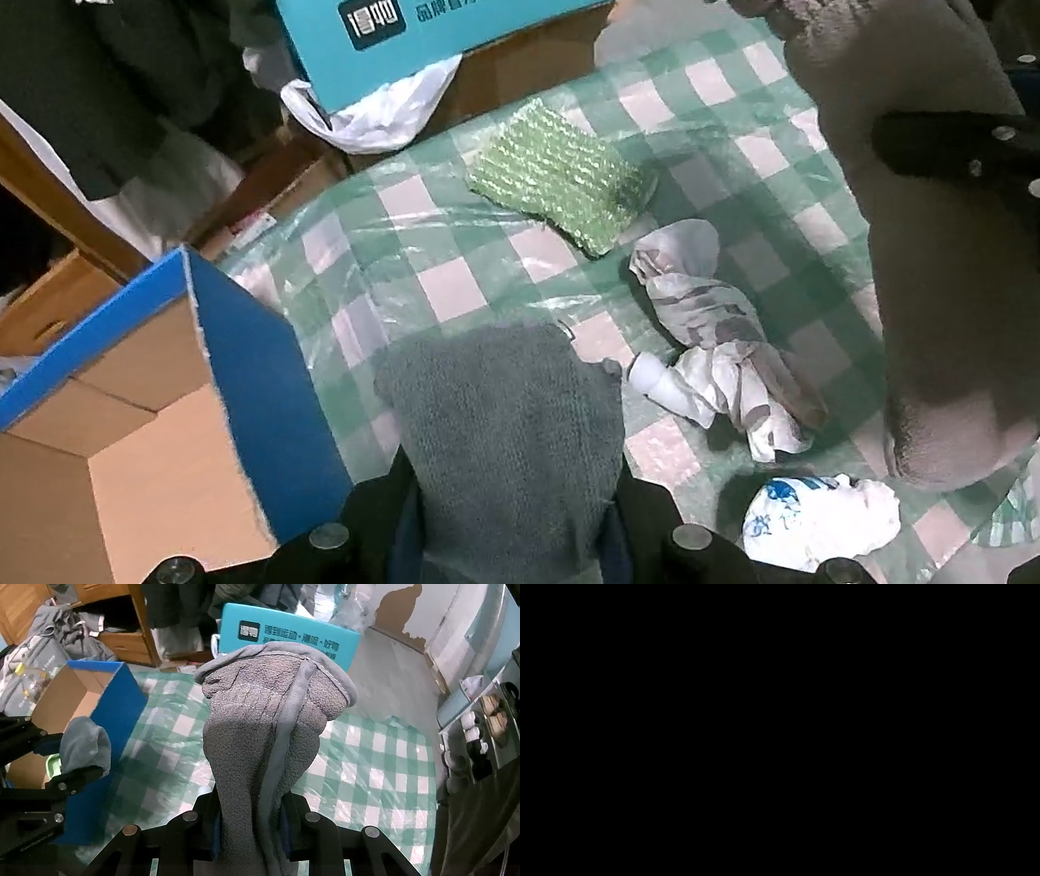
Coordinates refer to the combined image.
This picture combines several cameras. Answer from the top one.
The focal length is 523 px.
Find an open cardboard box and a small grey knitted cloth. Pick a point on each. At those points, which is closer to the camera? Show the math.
Open cardboard box: pixel (168, 459), depth ≈ 28.7 cm
Small grey knitted cloth: pixel (509, 444), depth ≈ 9.6 cm
Comparison: 9.6 < 28.7
Answer: small grey knitted cloth
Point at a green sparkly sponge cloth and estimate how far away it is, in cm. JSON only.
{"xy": [560, 176], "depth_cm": 31.7}
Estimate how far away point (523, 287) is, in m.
0.304
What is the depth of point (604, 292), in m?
0.302
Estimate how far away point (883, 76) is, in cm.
10.3
